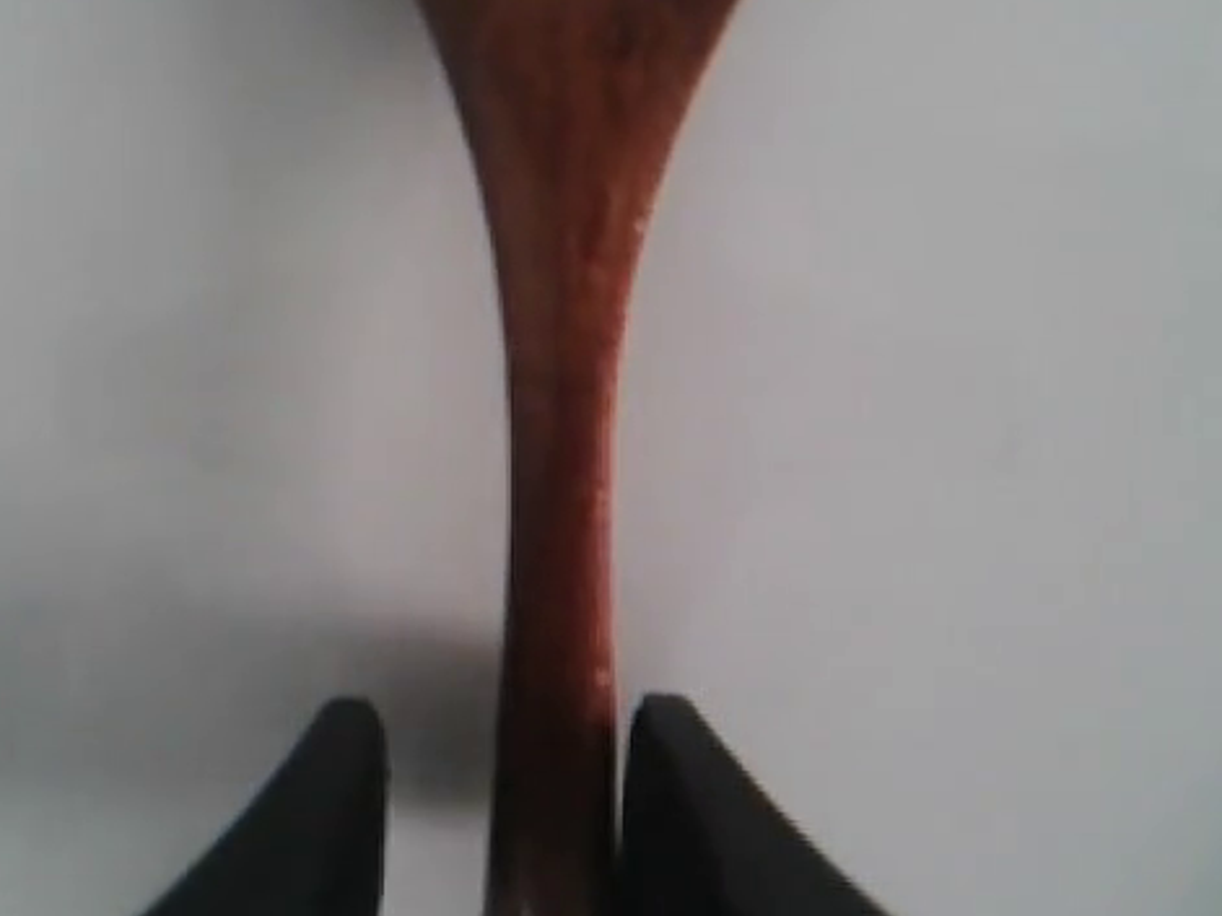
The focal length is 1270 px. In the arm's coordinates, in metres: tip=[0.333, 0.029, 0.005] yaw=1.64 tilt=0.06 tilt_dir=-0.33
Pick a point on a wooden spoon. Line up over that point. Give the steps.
Wooden spoon: at (579, 14)
Where the gripper would land: (509, 806)
Gap right in the image ≈ 0.003 m
Gap up in the image ≈ 0.071 m
Image right, in the arm's axes = (cos(yaw), sin(yaw)) = (cos(1.64), sin(1.64)) = (-0.069, 0.998)
Image up, in the arm's axes = (-sin(yaw), cos(yaw)) = (-0.998, -0.069)
Move = gap right × image right + gap up × image up = 0.003 × (-0.069, 0.998) + 0.071 × (-0.998, -0.069) = (-0.071, -0.002) m
Target = tip + move = (0.333, 0.029) + (-0.071, -0.002) = (0.262, 0.027) m
Distance to move = √((-0.071)² + (-0.002)²) = 0.071 m
Already lined up (within 0.02 m)? 0.071 ≥ 0.02, so no
